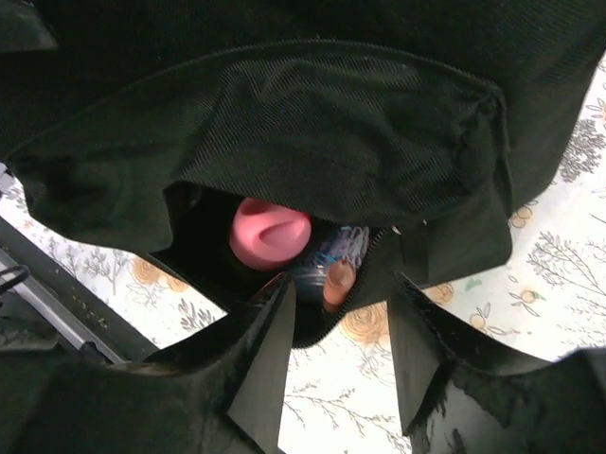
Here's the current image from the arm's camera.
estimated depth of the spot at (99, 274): 42 cm
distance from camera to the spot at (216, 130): 15 cm
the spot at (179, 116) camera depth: 18 cm
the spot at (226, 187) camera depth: 14 cm
